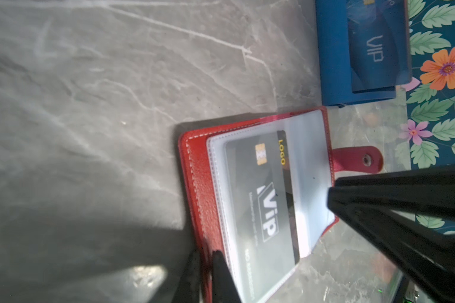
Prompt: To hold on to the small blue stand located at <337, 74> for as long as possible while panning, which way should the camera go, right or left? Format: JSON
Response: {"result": "right"}

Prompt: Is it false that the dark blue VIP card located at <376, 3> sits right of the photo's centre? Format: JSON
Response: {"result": "no"}

